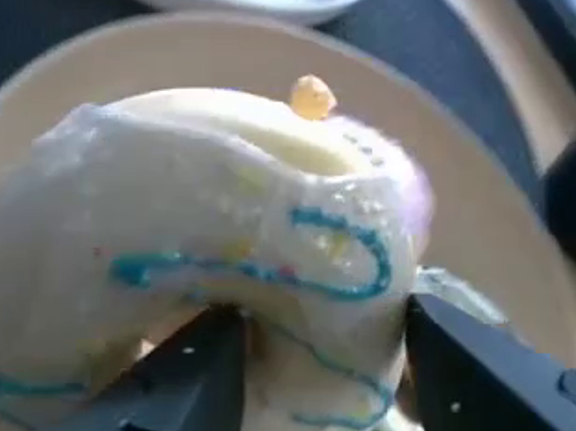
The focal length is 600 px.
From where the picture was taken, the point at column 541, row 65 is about 36.3 cm away.
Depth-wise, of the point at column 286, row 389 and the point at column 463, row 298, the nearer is the point at column 286, row 389.
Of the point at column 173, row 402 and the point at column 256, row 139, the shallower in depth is the point at column 173, row 402.
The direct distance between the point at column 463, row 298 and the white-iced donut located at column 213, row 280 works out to 11.3 cm.
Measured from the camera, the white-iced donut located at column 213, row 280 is 9.4 cm away.
